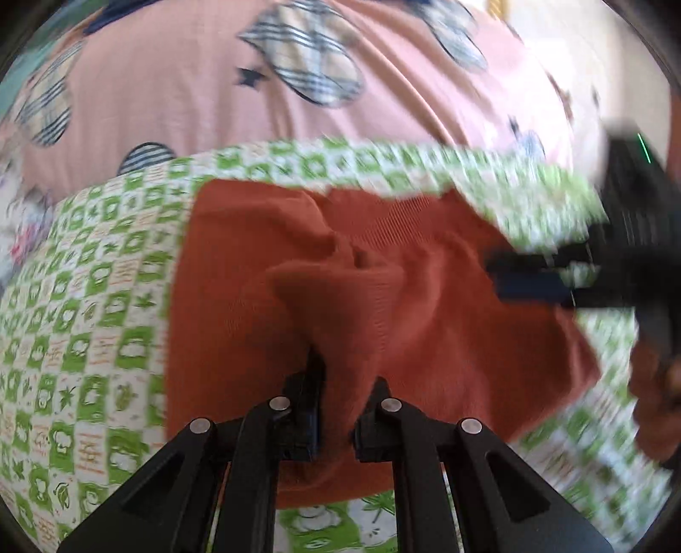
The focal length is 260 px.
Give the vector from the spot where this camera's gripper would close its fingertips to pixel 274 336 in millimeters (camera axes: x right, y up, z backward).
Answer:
(-33, 7, -10)

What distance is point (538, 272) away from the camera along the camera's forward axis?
14.4 centimetres

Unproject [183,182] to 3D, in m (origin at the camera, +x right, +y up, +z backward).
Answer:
(-0.223, 0.152, -0.319)

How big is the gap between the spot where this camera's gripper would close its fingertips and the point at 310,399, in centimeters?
5.2

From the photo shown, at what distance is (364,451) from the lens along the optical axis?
6.3 centimetres

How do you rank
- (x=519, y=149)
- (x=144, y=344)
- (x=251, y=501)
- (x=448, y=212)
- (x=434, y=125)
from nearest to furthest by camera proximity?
(x=251, y=501) → (x=144, y=344) → (x=448, y=212) → (x=434, y=125) → (x=519, y=149)

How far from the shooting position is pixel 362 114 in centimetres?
35.8

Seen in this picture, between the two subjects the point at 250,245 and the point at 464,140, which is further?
the point at 464,140

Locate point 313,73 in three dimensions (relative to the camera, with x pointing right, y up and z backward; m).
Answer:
(-0.031, 0.313, -0.293)

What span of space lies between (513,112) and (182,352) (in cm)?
71.2

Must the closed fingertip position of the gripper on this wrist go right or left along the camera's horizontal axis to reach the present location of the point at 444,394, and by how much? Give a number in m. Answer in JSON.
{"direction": "right", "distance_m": 0.068}

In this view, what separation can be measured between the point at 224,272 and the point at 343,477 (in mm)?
146

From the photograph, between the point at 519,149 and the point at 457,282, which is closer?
the point at 457,282

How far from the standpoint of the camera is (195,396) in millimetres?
119

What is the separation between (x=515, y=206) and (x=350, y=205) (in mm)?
272

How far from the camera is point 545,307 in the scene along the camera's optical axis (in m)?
0.185

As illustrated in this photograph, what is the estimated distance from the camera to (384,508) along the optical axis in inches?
4.17

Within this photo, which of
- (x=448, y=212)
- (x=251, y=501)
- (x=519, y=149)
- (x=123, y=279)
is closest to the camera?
(x=251, y=501)

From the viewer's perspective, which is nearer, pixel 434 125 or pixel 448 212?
pixel 448 212

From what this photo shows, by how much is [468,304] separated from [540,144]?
2.074 feet

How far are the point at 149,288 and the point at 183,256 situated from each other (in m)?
0.081

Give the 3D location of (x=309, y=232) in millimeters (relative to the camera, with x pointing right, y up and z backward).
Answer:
(-22, 45, -217)

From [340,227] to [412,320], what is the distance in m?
0.120

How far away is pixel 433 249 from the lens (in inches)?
9.71

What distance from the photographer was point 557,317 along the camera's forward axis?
175 millimetres

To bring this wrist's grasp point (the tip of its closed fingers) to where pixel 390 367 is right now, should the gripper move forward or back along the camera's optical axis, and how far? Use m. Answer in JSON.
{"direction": "forward", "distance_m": 0.029}

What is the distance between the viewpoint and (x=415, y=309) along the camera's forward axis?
0.194m
